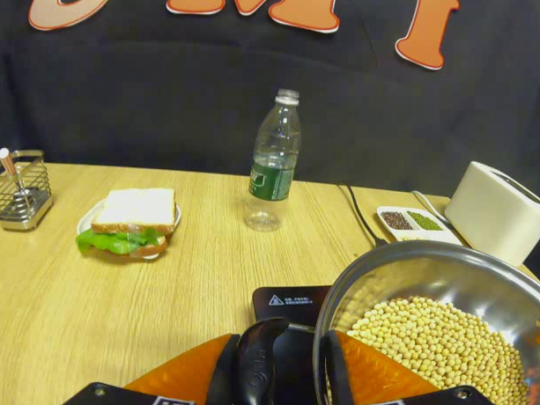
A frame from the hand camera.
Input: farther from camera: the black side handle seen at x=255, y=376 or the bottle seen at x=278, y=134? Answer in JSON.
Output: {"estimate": "bottle"}
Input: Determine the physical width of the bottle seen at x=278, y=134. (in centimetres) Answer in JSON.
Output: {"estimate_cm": 5.7}
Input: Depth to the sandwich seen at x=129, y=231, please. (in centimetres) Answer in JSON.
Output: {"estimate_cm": 30.3}
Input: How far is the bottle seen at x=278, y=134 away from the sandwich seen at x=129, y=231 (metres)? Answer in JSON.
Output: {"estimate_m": 0.233}
